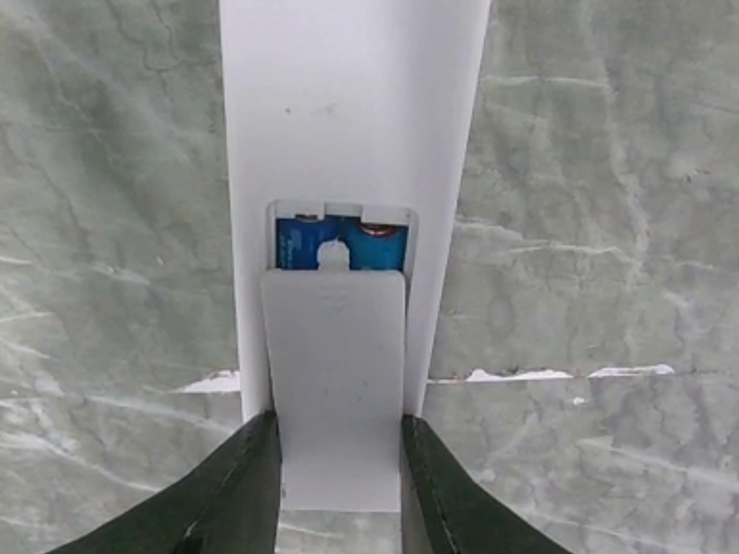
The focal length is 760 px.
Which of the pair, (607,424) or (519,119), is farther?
(607,424)

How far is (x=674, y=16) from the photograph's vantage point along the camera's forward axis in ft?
0.407

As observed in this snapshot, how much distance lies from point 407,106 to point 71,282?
82 millimetres

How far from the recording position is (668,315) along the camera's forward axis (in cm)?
15.8

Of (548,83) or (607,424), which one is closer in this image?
(548,83)

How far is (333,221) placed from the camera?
0.123m

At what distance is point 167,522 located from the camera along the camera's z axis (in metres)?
0.089

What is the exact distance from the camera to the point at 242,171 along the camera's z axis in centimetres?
11.8

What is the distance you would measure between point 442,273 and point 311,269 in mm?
22

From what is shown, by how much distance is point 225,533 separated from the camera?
91mm

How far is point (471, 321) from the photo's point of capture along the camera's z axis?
0.159 meters

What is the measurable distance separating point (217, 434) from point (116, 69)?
0.087 meters

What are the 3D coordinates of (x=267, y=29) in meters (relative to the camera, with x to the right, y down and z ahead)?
(-0.014, -0.034, 0.107)

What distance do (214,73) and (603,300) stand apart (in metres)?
0.088

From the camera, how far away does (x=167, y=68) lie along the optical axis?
128 mm

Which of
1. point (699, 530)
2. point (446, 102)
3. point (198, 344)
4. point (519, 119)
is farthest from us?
point (699, 530)

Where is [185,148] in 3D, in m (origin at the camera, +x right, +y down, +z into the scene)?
(-0.033, -0.023, 0.137)

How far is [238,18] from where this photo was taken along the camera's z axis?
106 millimetres

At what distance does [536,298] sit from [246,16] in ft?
0.268

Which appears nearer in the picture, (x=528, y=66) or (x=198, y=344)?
(x=528, y=66)

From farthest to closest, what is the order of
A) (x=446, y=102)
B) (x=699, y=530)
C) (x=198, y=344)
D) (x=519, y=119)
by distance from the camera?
(x=699, y=530), (x=198, y=344), (x=519, y=119), (x=446, y=102)

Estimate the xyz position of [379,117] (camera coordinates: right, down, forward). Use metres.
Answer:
(0.001, -0.023, 0.113)

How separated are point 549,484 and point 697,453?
0.037 metres
